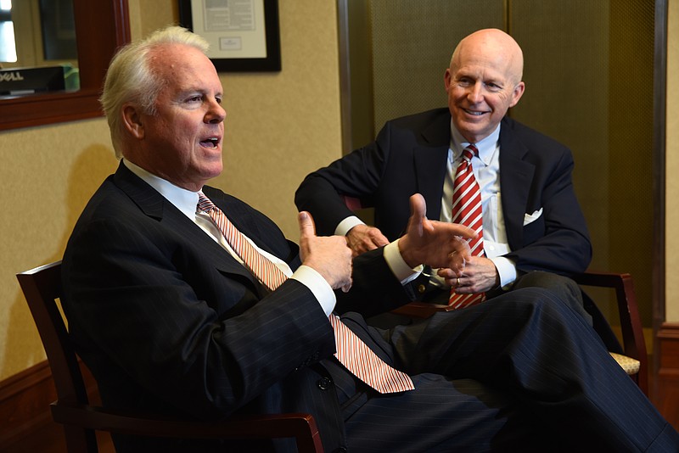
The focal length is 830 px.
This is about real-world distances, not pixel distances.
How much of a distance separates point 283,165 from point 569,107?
4.65 feet

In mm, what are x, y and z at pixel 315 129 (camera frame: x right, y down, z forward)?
(-120, -481, 4125)

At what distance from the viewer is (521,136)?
2.92m

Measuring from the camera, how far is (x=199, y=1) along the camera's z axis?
408cm

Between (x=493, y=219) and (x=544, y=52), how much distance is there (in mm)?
1405

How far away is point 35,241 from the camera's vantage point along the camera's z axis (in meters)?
3.34

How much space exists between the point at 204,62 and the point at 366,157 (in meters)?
1.08

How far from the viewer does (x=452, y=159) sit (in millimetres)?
2914

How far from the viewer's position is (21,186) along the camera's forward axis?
128 inches

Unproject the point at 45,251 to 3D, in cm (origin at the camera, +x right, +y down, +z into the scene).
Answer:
(-120, 10, 340)

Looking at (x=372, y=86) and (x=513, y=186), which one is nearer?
(x=513, y=186)

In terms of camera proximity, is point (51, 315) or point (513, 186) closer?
point (51, 315)

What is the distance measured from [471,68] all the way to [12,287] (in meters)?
1.92

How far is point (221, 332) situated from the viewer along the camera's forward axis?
5.37 ft

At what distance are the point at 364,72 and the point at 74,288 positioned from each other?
8.66 ft

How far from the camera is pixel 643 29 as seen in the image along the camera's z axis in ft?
12.3

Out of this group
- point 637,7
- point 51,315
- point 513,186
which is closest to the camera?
point 51,315

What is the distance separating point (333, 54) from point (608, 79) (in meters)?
1.29

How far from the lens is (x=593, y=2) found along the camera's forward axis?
149 inches

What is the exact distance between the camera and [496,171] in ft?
9.40

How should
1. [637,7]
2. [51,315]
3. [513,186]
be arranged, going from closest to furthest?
1. [51,315]
2. [513,186]
3. [637,7]

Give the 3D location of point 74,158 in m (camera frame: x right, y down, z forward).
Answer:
(-1.13, -0.29, 3.55)

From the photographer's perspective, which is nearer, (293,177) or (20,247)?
(20,247)
